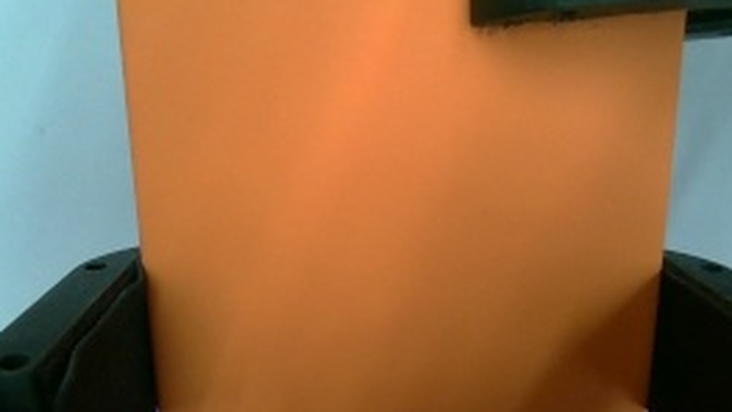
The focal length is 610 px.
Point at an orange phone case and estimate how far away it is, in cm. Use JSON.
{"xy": [402, 165], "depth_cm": 7.9}
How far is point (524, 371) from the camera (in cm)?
8.6
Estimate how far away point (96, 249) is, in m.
0.19
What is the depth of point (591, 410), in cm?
8.8
